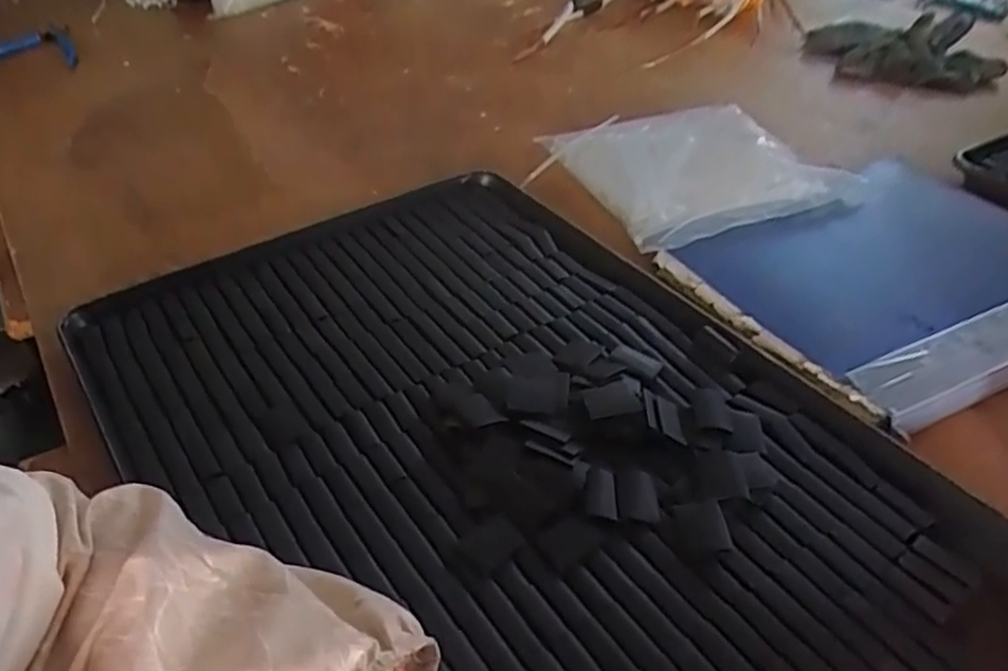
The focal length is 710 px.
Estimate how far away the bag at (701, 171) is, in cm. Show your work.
Endpoints: (537, 140), (862, 195)
Physical size: about 30.4 cm
Size in the image = sqrt((862 - 537)^2 + (195 - 140)^2) = 330 px
Depth = focal length * physical size / size in the image = 710 * 30.4 / 330 = 65.4 cm
